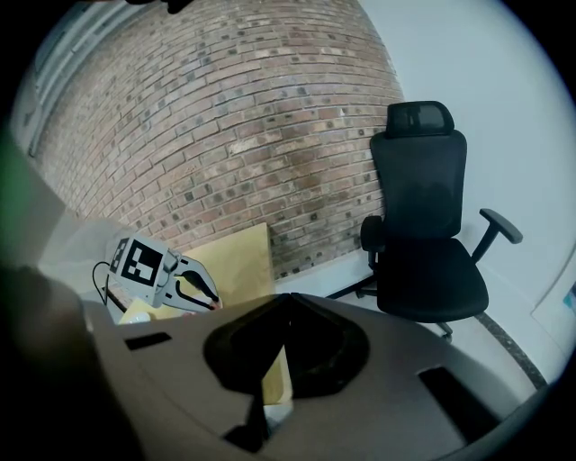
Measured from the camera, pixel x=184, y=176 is 49.9 cm away.
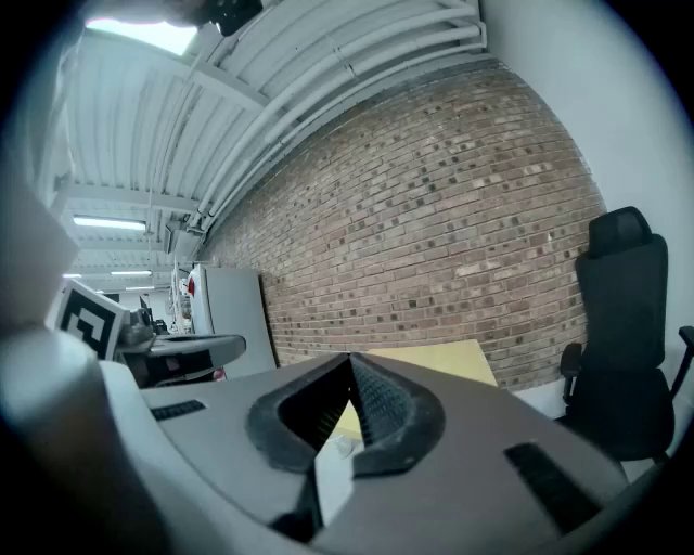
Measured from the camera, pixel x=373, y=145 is 95.2 cm away.
